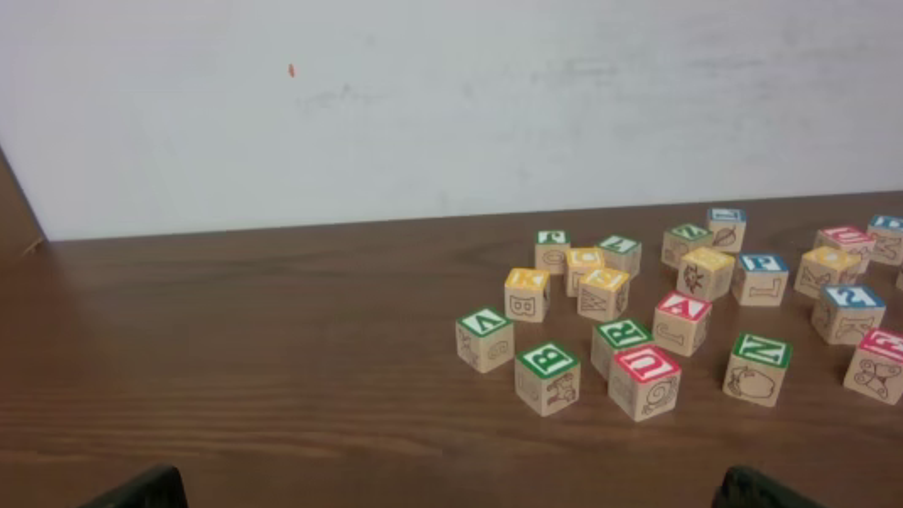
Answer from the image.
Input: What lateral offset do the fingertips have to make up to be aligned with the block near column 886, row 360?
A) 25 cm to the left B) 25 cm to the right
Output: B
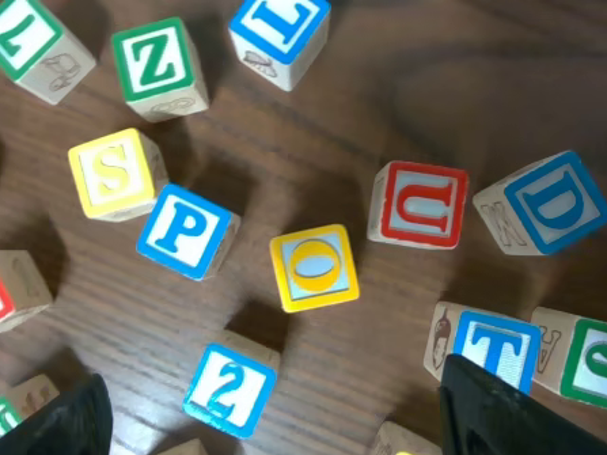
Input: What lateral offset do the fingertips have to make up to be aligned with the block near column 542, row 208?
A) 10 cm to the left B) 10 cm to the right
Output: B
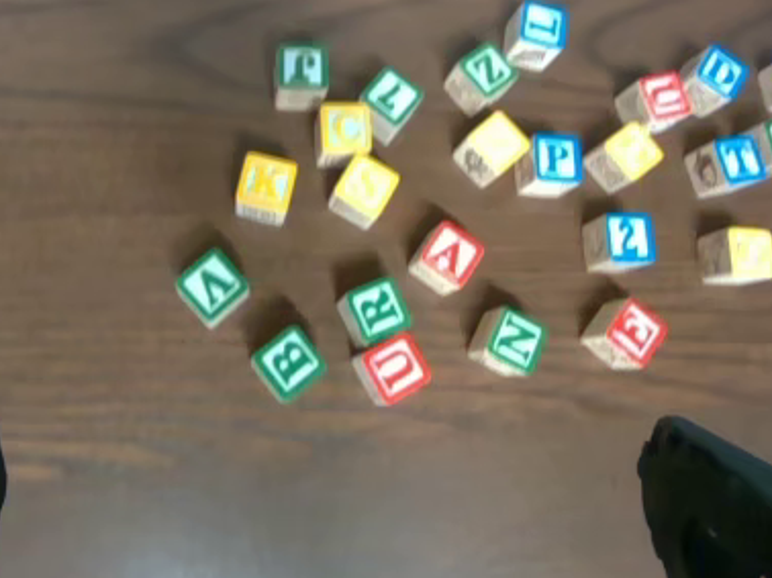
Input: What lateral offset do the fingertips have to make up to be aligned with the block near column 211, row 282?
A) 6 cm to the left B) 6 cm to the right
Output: A
